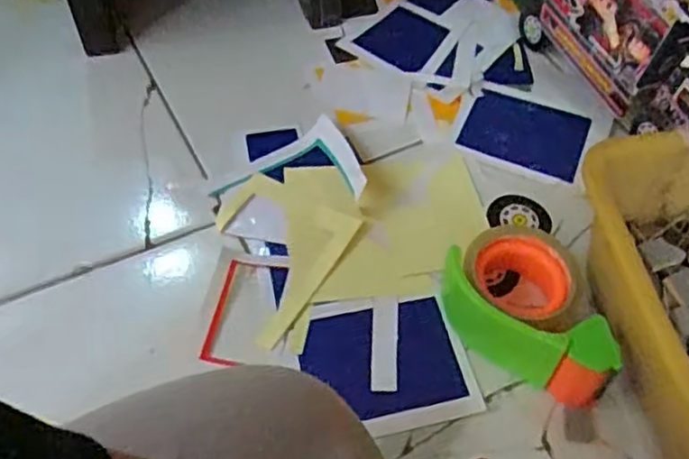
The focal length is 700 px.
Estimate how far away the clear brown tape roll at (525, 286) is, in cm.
55.2
